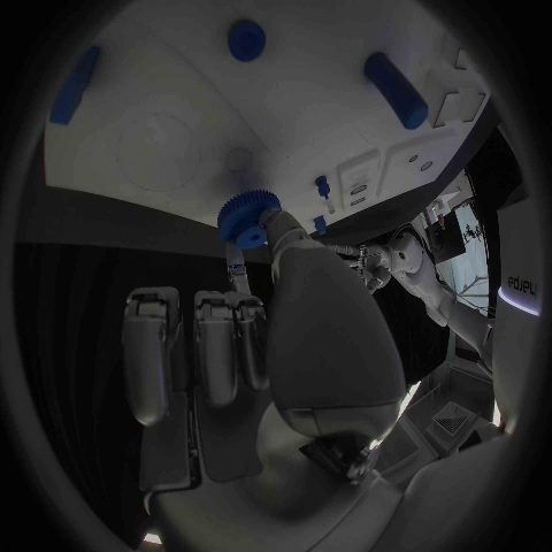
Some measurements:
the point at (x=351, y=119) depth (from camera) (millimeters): 77
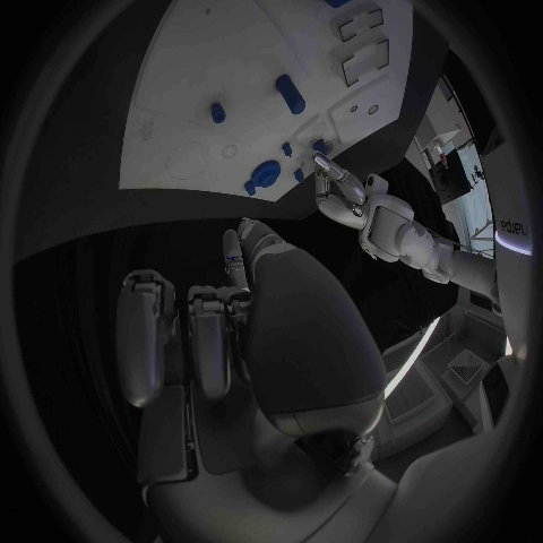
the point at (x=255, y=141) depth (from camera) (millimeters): 183
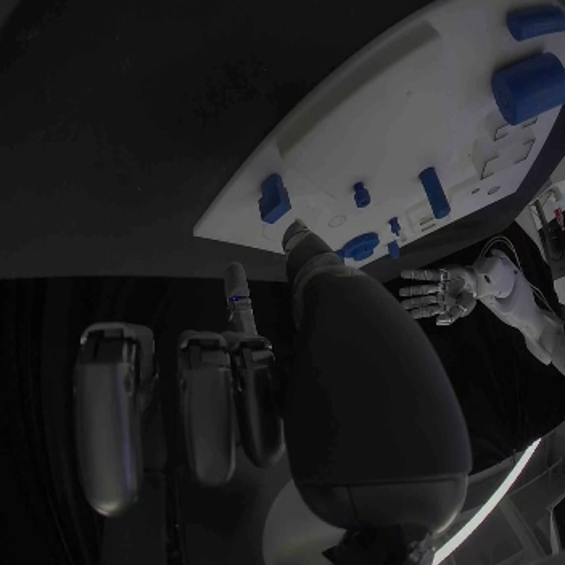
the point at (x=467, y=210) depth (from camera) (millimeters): 296
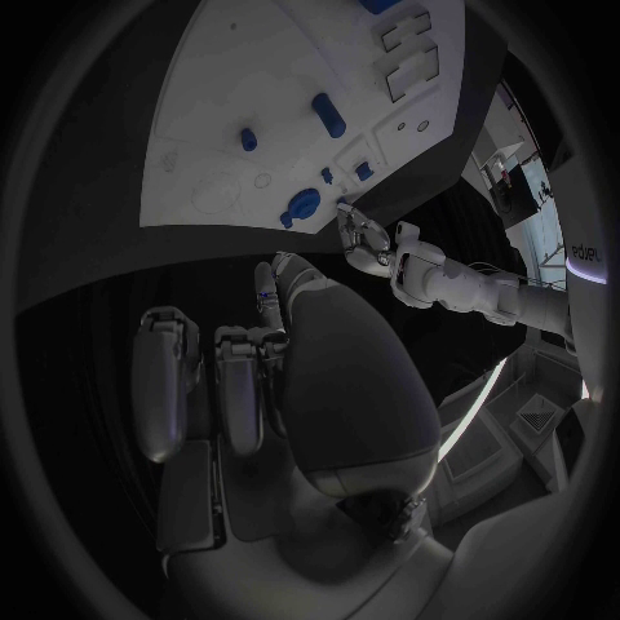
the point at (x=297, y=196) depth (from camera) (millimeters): 263
